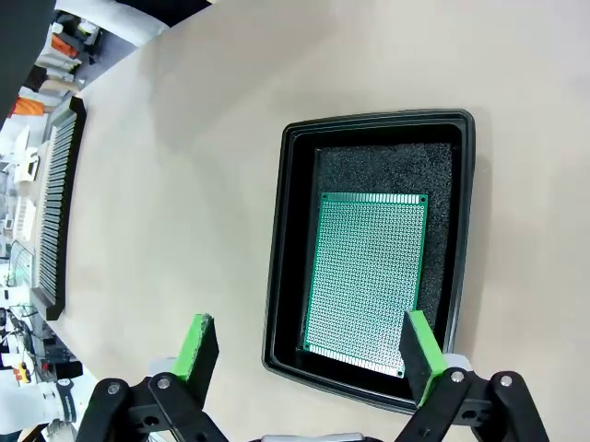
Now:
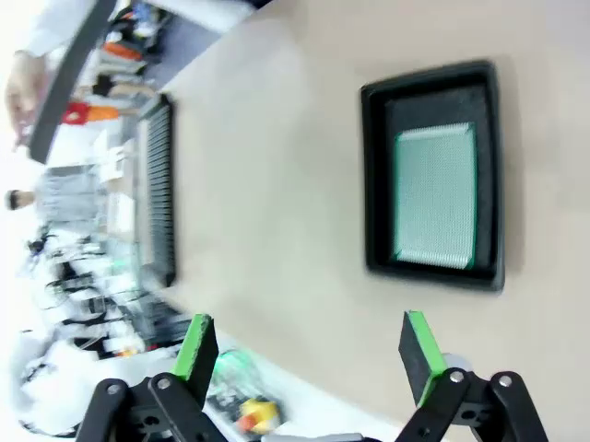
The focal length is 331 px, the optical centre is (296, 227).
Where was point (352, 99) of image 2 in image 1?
[273, 139]
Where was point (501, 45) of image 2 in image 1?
[479, 96]
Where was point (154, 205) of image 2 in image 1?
[47, 225]
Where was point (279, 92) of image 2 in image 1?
[190, 117]
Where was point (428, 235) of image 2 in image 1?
[349, 329]
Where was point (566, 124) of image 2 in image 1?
[551, 209]
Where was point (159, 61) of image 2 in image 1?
[94, 61]
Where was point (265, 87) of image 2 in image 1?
[175, 109]
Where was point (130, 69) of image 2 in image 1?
[65, 65]
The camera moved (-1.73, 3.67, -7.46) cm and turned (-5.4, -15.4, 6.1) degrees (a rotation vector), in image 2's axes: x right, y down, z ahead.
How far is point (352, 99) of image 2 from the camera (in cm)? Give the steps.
Match in image 1: (273, 139)
Lens distortion: too large to triangulate
Estimated depth: about 35.0 cm
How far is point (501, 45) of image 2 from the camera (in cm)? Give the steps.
Match in image 1: (479, 96)
Lens distortion: too large to triangulate
Estimated depth: about 21.9 cm
